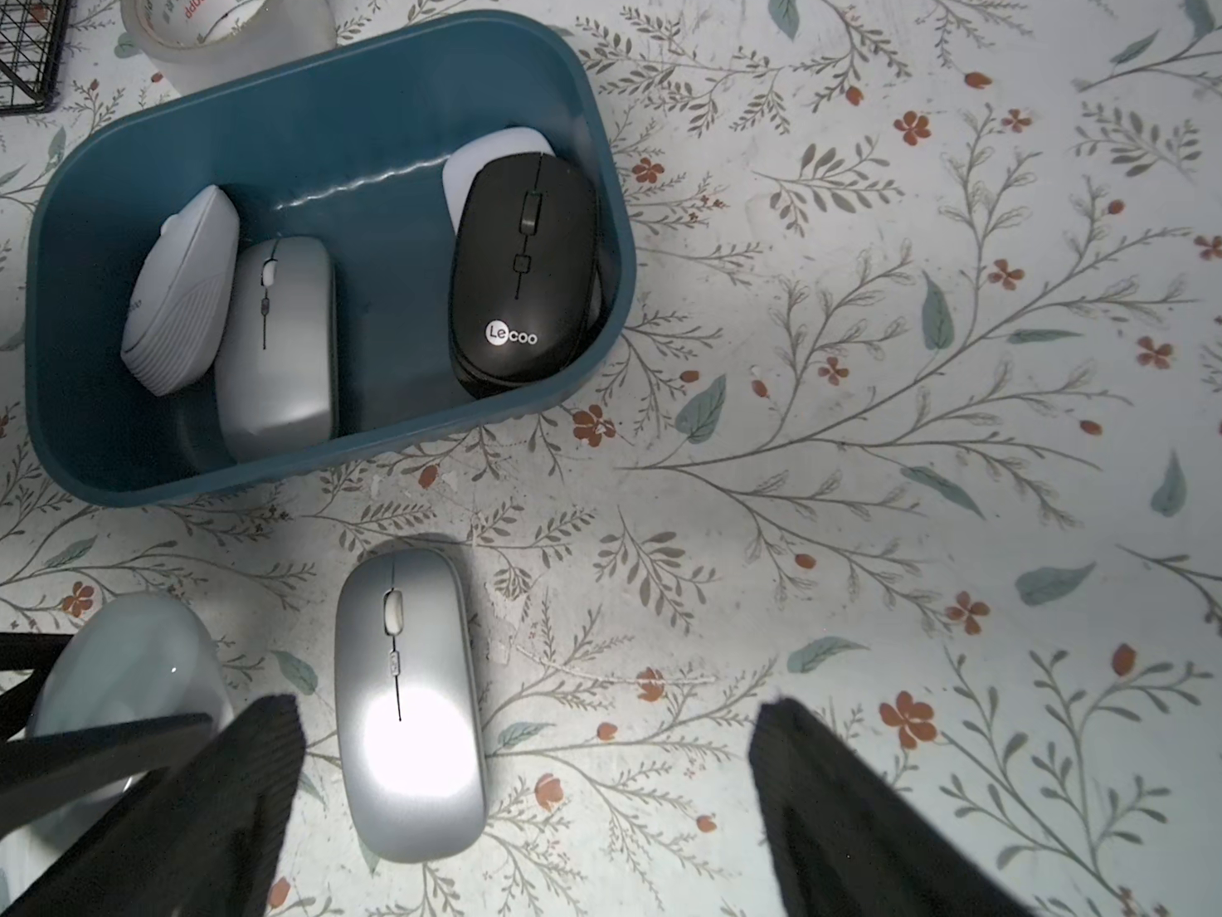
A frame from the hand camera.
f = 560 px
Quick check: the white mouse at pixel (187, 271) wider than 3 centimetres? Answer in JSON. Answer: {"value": true}
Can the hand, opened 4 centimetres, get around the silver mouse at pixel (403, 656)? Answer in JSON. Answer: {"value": false}
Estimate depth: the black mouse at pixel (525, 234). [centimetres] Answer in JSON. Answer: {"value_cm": 21.9}
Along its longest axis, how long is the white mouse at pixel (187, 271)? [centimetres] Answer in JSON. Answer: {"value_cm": 9.3}
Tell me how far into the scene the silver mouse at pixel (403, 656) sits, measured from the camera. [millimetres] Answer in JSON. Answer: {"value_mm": 222}
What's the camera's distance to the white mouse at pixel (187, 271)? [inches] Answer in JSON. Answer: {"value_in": 9.6}
